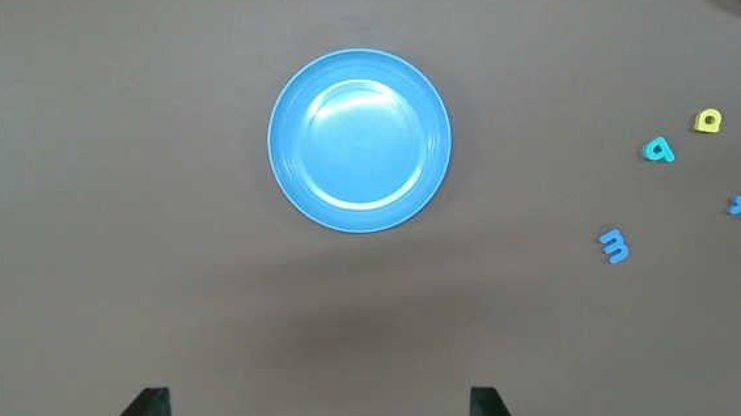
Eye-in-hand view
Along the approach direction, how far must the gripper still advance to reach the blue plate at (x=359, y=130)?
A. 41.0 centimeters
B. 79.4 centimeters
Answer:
A
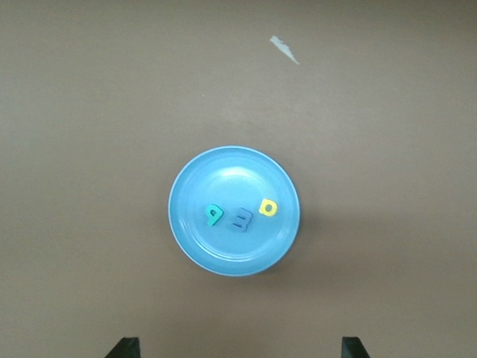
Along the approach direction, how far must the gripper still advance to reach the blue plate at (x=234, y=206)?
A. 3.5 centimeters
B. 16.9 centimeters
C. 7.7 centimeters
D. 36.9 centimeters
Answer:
D
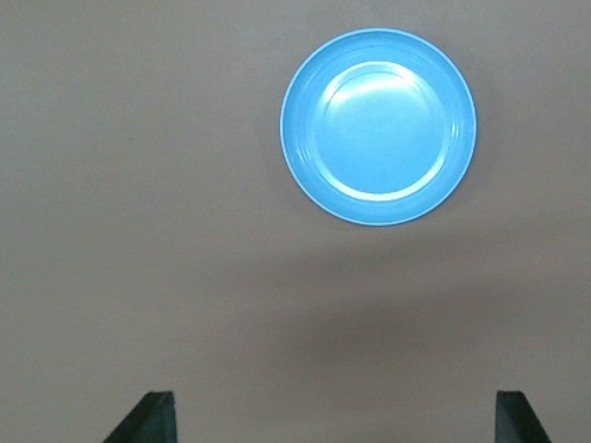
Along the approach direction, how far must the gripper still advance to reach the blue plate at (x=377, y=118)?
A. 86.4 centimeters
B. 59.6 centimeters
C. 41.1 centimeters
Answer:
C
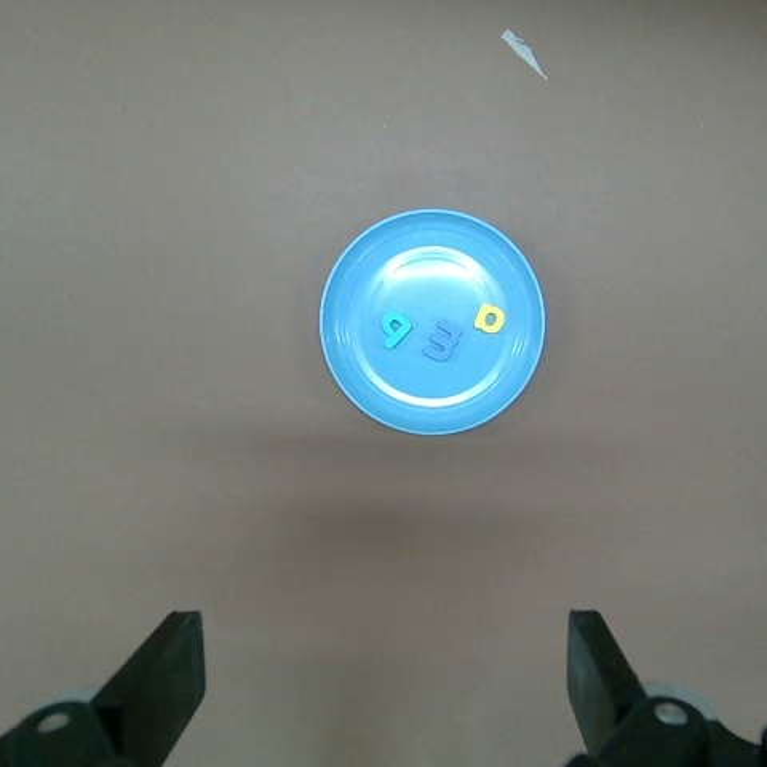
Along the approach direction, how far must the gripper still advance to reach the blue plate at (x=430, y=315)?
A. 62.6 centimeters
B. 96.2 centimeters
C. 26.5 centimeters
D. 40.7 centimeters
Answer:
D
